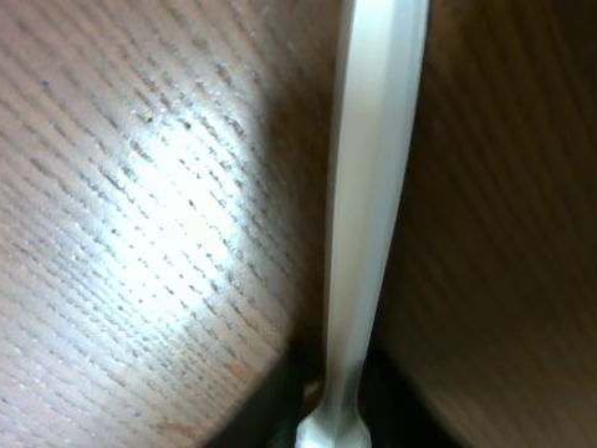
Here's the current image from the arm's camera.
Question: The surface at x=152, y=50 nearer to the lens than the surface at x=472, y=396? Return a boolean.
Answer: True

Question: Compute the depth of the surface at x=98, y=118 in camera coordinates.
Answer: 74 millimeters

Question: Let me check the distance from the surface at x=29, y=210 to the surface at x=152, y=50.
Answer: 43 millimeters

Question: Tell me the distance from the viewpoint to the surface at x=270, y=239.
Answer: 83 millimeters

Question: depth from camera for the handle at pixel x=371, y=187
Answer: 74 millimeters

